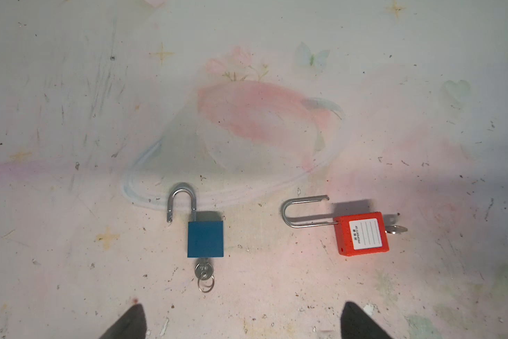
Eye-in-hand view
[INFO] L/R of the blue padlock @ (205, 231) w.r.t. gripper: left
[INFO] the red padlock @ (362, 231) side relative to gripper (left/right): right
[INFO] the blue padlock @ (205, 231) camera range: 24.7 cm
